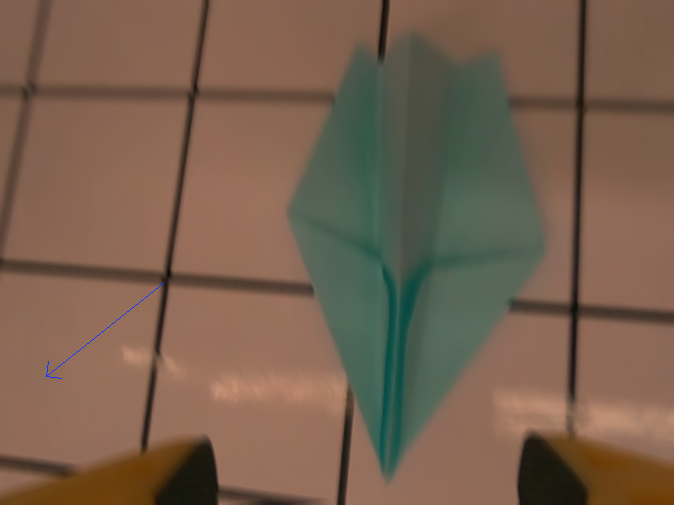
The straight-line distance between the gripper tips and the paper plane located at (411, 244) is 168 mm.
